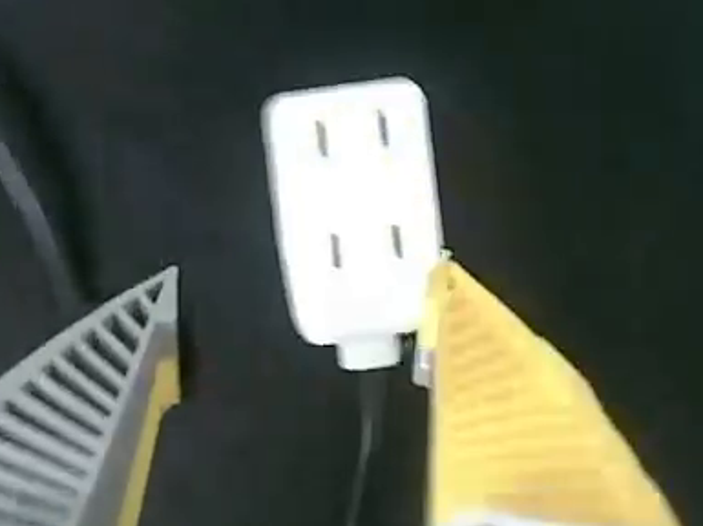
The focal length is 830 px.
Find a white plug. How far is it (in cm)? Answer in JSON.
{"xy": [349, 148], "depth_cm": 16.5}
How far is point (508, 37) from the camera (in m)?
0.177
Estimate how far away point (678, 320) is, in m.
0.179
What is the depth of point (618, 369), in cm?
17.9
